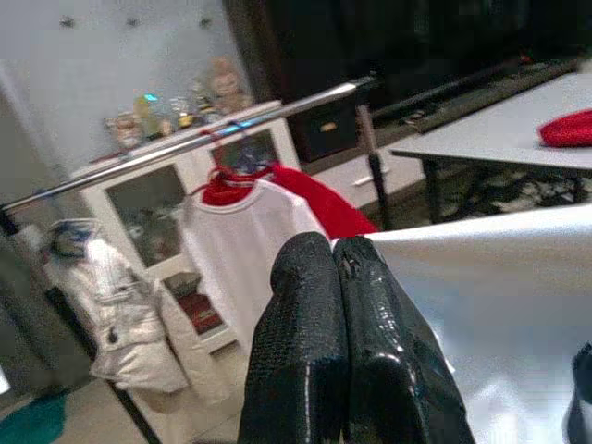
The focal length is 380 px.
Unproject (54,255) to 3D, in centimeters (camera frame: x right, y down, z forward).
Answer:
(-42.6, 5.6, 65.5)

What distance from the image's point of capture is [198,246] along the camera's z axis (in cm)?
81.8

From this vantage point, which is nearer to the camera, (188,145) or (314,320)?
(314,320)

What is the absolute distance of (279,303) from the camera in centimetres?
6.9

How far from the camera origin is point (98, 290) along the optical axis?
0.584 meters

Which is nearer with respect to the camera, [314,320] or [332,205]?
[314,320]

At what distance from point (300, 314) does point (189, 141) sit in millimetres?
622

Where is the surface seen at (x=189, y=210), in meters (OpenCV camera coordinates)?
(-0.226, -0.028, 0.788)

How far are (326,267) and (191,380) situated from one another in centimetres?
71.9

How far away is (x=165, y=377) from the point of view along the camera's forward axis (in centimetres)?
66.0

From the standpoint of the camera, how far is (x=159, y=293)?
2.061 feet

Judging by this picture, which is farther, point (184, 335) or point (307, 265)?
point (184, 335)

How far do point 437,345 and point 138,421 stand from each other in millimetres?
948

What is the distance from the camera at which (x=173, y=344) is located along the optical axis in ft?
2.175

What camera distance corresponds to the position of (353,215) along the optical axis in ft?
2.247

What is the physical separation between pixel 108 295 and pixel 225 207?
25.8 centimetres

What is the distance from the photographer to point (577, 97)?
0.880 meters

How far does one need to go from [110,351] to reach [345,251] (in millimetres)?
633

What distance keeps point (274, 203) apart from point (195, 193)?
189mm

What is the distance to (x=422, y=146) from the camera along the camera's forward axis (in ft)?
2.928

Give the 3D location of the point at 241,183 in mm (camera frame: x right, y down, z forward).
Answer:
(-104, -76, 712)
